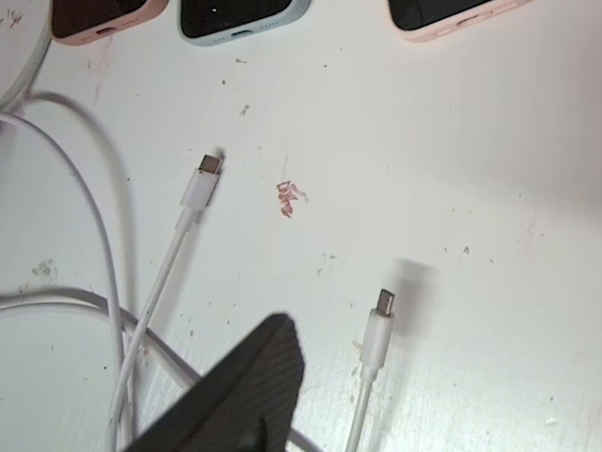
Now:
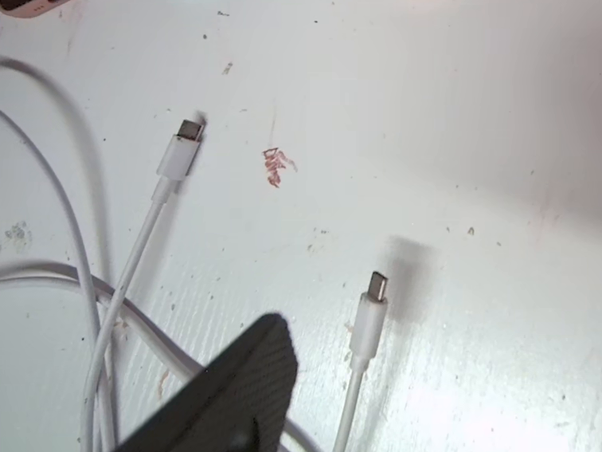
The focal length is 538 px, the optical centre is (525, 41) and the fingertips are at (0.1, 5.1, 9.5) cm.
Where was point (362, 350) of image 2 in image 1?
[371, 361]
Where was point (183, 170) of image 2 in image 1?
[204, 201]
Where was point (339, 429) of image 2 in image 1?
[348, 440]
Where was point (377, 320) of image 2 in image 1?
[384, 333]
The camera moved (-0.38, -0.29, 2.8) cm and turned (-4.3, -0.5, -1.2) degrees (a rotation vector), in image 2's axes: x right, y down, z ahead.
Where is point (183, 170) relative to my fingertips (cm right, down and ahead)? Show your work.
Match in image 1: (204, 201)
Lens distortion: small
Without the rotation = (204, 201) rotated by (4.3, 0.5, 1.2) degrees = (213, 151)
Disparity in x = 213 − 183 = 30 px
Pixels from centre = 213 − 525 = -312 px
Depth = (focal length × move right − pixels from centre × move ahead) ÷ disparity = (538 × (-0.38) − (-312) × 2.8) ÷ 30 = (-204.44 − (-873.6)) ÷ 30 = 669.16 ÷ 30 = 22.3 cm
Right of the camera ≈ -14.2 cm
Down from the camera ≈ 5.0 cm
From the fingertips = (right, down, depth) − fingertips = (-14.2, 5.0, 22.3) − (0.1, 5.1, 9.5) = (-14.3, -0.1, 12.8) cm
Between the fingers? no
